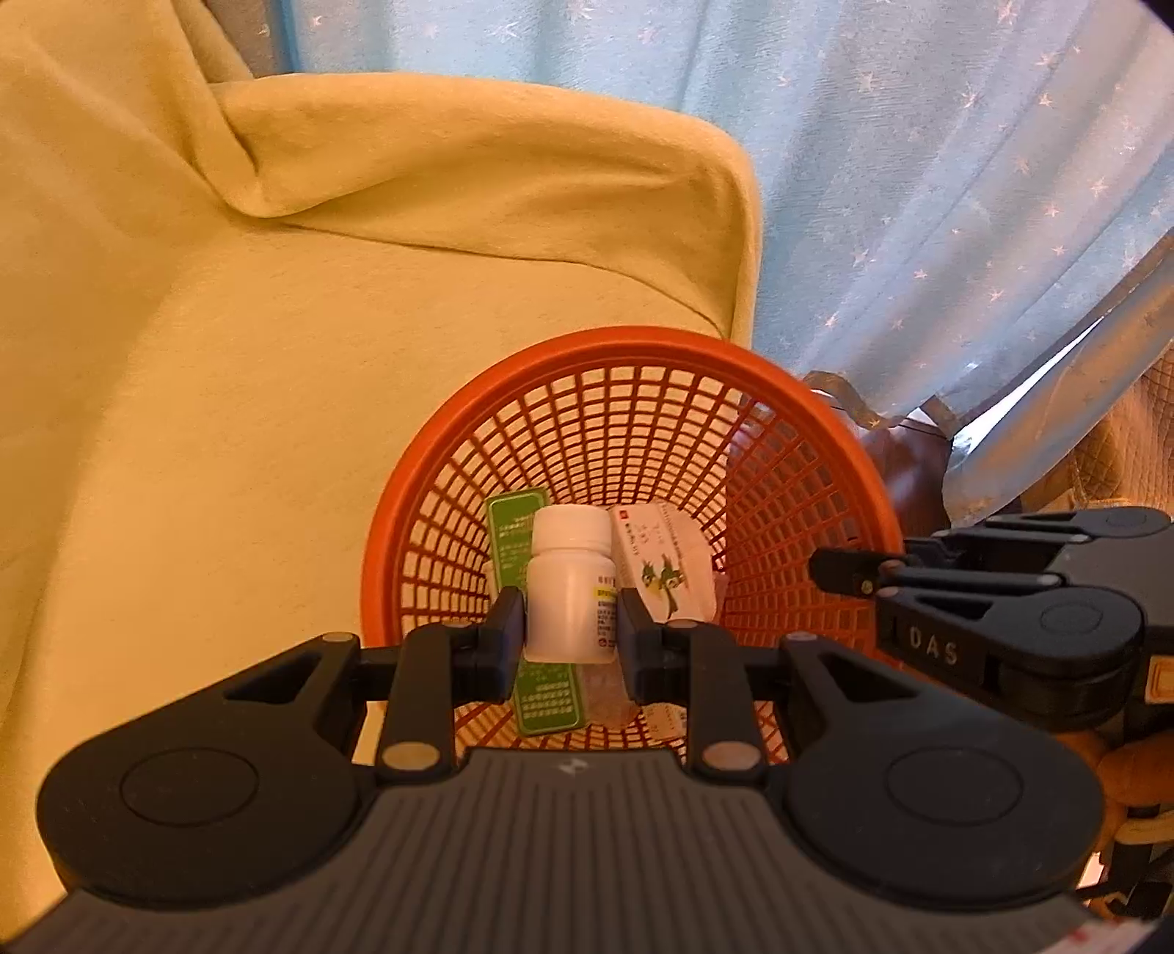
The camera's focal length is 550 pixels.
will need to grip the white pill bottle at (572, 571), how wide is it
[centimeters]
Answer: About 2.5 centimeters, judging by the image.
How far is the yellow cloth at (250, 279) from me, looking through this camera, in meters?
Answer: 0.457 meters or so.
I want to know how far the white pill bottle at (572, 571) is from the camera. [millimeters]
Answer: I'd say 151 millimeters.
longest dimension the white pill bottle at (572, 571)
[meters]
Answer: Maybe 0.045 meters.
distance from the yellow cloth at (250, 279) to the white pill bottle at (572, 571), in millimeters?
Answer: Somewhere around 499 millimeters.
